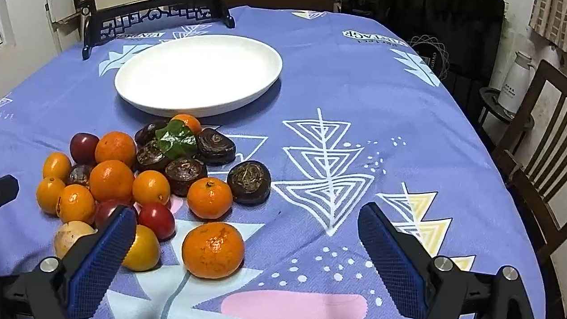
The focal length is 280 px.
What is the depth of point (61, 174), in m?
0.24
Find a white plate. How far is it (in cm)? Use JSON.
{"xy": [200, 74], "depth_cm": 44.5}
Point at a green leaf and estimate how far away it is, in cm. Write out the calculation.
Position in the image: (175, 139)
Edges: (161, 152), (191, 131)
Apparent size = sqrt((191 - 161)**2 + (152 - 131)**2) = 37 px
True size ~ 3.7 cm
Depth = focal length * true size / apparent size = 280 * 3.7 / 37 = 28.0 cm
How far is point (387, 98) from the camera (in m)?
0.38
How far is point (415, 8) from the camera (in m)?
1.10
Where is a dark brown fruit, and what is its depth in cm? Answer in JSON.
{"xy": [247, 180], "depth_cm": 24.2}
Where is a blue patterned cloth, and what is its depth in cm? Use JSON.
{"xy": [355, 125], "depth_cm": 33.3}
